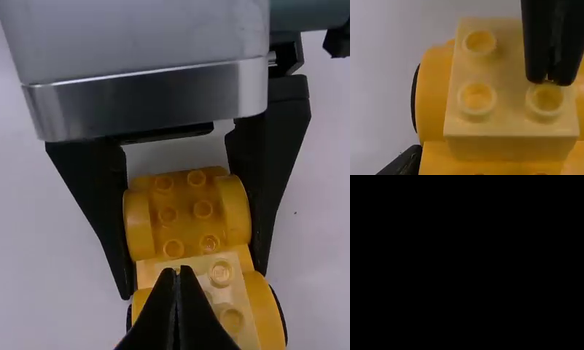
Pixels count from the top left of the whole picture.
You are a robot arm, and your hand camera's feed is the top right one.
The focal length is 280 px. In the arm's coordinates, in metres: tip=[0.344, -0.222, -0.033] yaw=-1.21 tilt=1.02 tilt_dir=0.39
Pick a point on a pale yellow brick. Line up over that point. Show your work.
Pale yellow brick: at (505, 69)
Where the gripper would land: (509, 163)
Gap right in the picture ≈ 0.000 m
Gap up in the picture ≈ 0.015 m
Picture right, in the arm's axes = (cos(yaw), sin(yaw)) = (cos(-1.21), sin(-1.21)) = (0.353, -0.936)
Picture up, in the arm's axes = (-sin(yaw), cos(yaw)) = (0.936, 0.353)
Move = gap right × picture right + gap up × picture up = 0.000 × (0.353, -0.936) + 0.015 × (0.936, 0.353) = (0.014, 0.005) m
Target = tip + move = (0.344, -0.222) + (0.014, 0.005) = (0.358, -0.217) m
Distance to move = √(0.014² + 0.005²) = 0.015 m
Lined up to begin with (within 0.02 m)? 0.015 < 0.02, so yes
